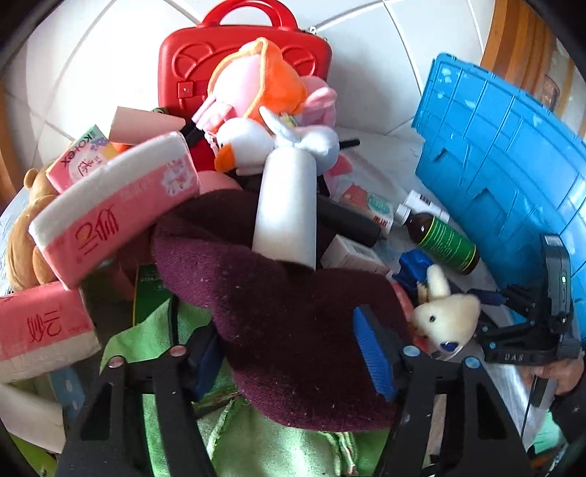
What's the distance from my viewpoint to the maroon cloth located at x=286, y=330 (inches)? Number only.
4

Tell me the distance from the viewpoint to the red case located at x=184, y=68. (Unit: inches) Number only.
9

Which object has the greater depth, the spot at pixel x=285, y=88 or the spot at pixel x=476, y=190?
spot at pixel x=476, y=190

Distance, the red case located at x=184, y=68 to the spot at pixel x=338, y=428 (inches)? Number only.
17

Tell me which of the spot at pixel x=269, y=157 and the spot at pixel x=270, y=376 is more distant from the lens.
spot at pixel x=269, y=157

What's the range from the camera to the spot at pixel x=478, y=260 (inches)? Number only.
10

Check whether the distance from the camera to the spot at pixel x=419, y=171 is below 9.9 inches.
nope

